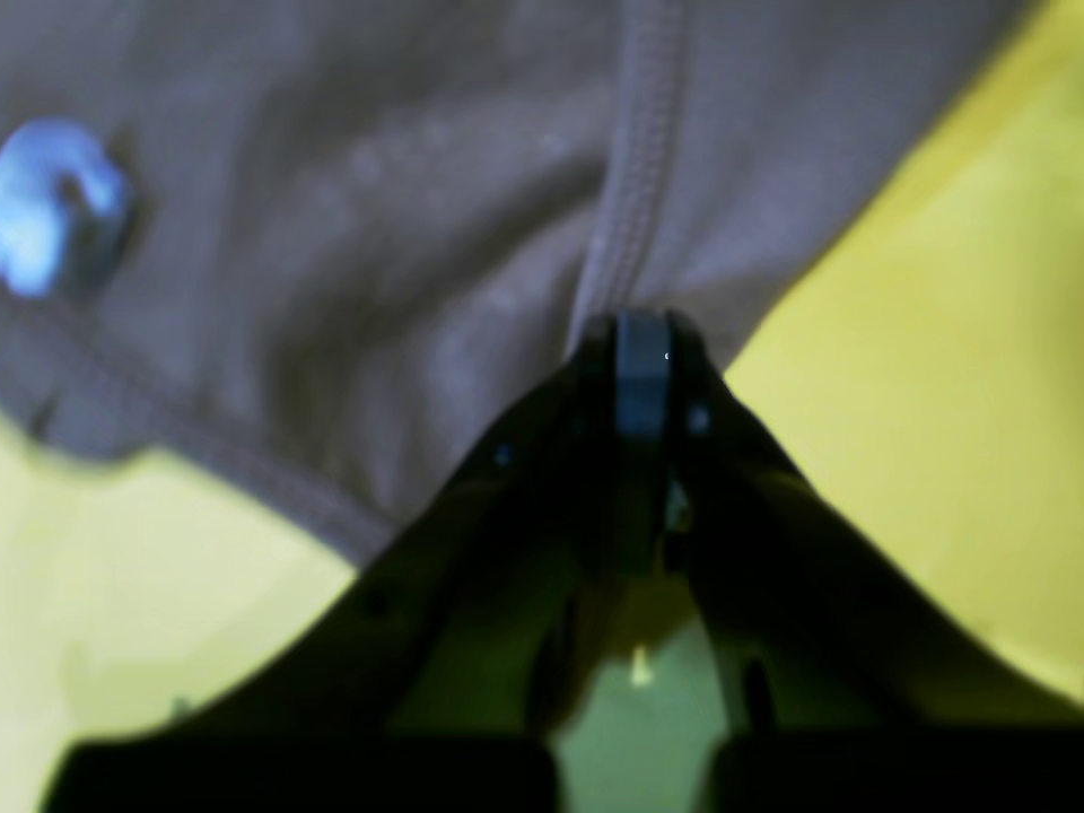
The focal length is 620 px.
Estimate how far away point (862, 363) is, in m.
0.129
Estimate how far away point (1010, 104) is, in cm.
13.7
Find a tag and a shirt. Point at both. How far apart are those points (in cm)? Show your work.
Tag: at (47, 209), depth ~ 12.5 cm
Shirt: at (367, 226), depth ~ 12.7 cm
Difference across the image ~ 6.6 cm
Depth difference = 12.7 - 12.5 = 0.2 cm
Total distance = sqrt(difference across the image**2 + depth difference**2) = sqrt(6.6**2 + 0.2**2) = 6.6 cm
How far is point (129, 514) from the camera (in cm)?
11.6
